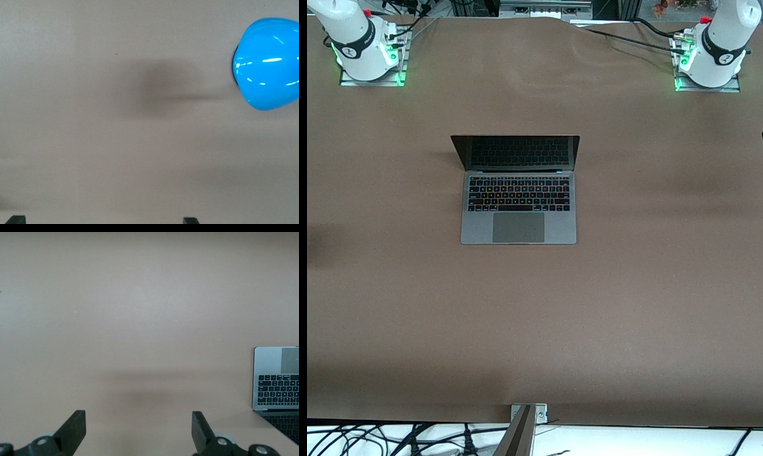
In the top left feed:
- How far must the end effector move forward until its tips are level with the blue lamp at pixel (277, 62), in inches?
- About 6.1 in
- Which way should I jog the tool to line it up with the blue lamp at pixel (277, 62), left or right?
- Right
